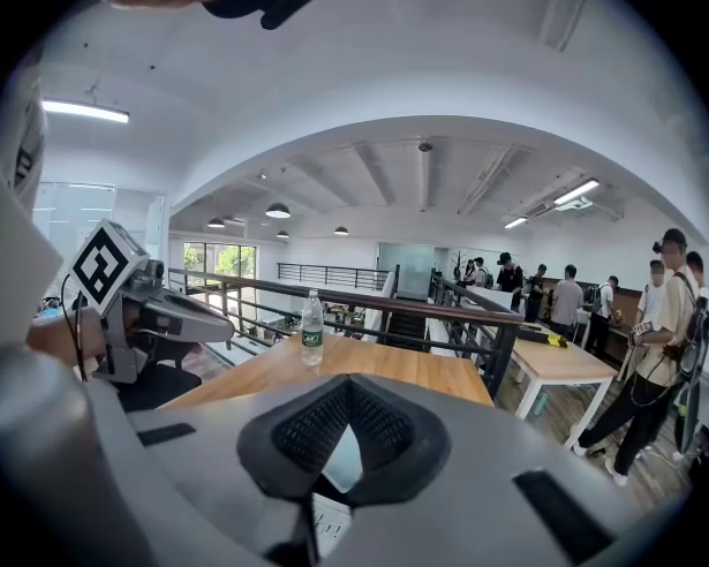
Depth check: which is nearer the camera, the bottle @ column 312, row 330 or pixel column 457, row 151? bottle @ column 312, row 330
Tell me the distance between the bottle @ column 312, row 330 and pixel column 400, row 361. Give it in centimetres. Leave out the unit. 44
In terms of distance to the camera, which is greater: pixel column 400, row 361 or pixel column 401, row 171? pixel column 401, row 171
